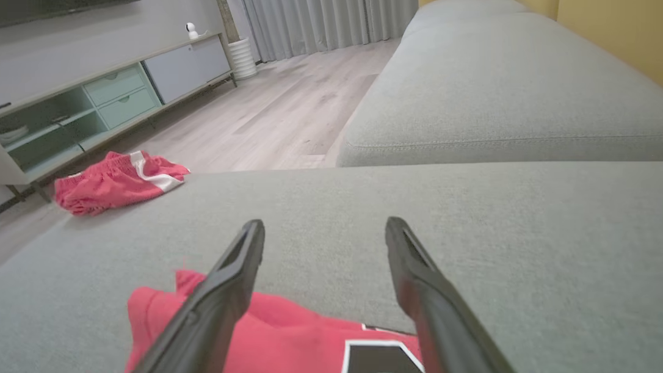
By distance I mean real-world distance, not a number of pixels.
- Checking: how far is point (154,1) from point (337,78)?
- approx 171.1 cm
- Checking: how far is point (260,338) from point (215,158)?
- approx 153.2 cm
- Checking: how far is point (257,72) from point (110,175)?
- approx 331.3 cm
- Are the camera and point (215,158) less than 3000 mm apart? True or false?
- true
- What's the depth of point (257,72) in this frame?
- 344.4 cm.
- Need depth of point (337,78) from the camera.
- Estimated at 242.6 cm.
